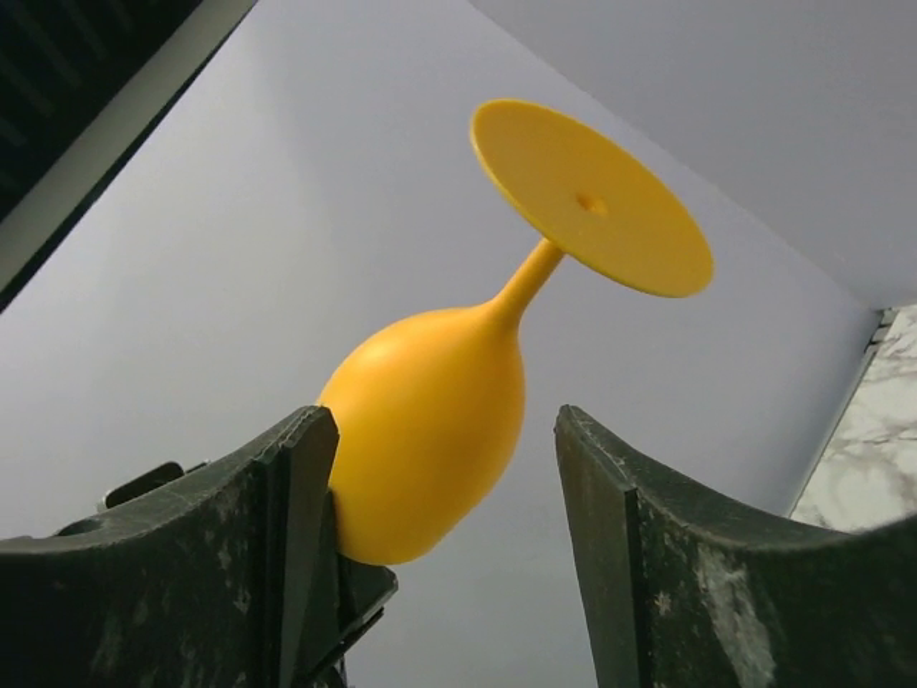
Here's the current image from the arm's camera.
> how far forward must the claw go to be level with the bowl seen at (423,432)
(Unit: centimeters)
1.9
